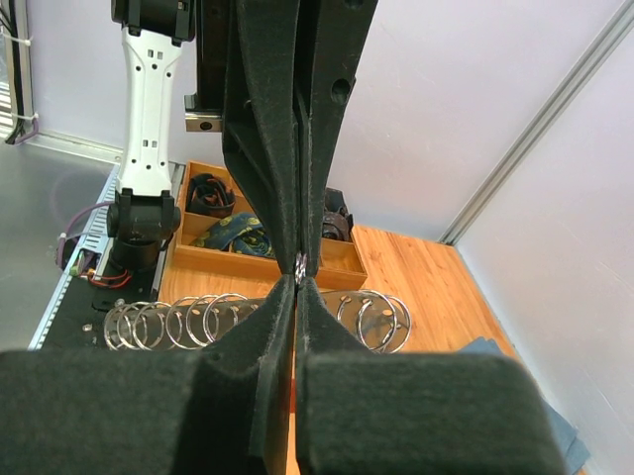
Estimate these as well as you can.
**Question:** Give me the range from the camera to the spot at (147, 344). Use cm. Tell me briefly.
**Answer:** It's about 48.6 cm away.

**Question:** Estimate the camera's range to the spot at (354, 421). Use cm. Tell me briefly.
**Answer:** Estimated at 3.0 cm.

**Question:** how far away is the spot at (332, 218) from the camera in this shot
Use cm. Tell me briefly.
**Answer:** I'd estimate 76.3 cm.

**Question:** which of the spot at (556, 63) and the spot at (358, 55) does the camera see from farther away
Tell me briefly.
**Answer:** The more distant is the spot at (556, 63).

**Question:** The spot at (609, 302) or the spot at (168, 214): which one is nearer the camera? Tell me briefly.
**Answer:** Should be the spot at (168, 214).

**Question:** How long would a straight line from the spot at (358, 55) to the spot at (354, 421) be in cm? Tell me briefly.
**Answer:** Roughly 14.3 cm.

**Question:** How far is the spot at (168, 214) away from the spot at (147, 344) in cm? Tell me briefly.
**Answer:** My estimate is 17.1 cm.

